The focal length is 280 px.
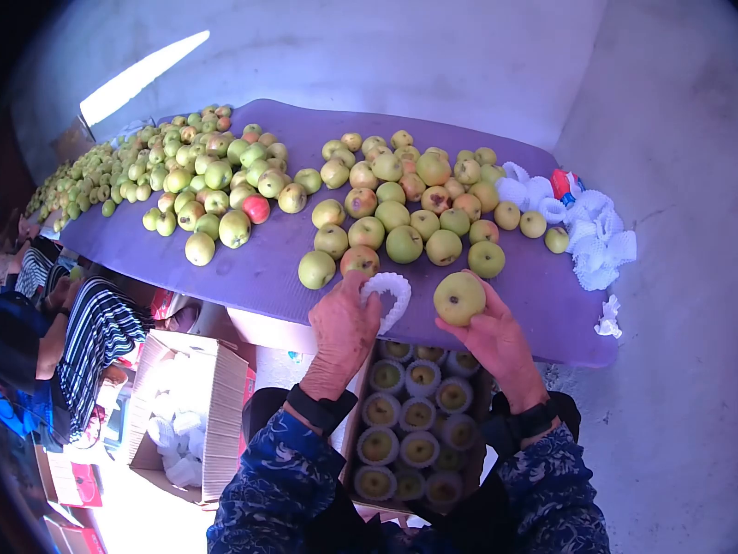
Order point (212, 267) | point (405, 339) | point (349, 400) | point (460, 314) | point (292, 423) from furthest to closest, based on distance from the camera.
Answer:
1. point (212, 267)
2. point (405, 339)
3. point (349, 400)
4. point (460, 314)
5. point (292, 423)

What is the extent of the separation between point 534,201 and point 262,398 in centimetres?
67.1

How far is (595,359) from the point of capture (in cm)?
40.6

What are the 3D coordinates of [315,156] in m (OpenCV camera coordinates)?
(-0.156, -0.337, 0.738)

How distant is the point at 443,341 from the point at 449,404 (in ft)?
0.800

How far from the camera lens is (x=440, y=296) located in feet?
1.068

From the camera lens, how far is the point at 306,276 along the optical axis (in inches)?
17.71

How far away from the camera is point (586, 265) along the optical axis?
0.477 metres

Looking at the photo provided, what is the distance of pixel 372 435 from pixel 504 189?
601mm

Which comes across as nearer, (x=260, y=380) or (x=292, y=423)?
(x=292, y=423)

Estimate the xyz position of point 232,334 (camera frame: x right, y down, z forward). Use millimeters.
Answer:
(-491, 196, 914)

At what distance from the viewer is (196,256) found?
0.485m

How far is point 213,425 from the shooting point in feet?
1.649

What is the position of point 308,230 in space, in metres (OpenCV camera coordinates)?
(-0.124, -0.096, 0.569)

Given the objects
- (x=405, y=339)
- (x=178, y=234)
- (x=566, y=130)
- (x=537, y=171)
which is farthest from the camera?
(x=537, y=171)

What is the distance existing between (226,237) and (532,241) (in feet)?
2.086

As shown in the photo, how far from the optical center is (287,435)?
0.268 meters

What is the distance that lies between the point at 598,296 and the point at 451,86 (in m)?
0.838

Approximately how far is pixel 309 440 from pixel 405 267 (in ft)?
1.065

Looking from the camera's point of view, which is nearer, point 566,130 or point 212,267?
point 212,267

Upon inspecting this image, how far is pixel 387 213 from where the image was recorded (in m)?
0.509

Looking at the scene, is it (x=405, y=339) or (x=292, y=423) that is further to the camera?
(x=405, y=339)

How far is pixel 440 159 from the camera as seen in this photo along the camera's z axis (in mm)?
550
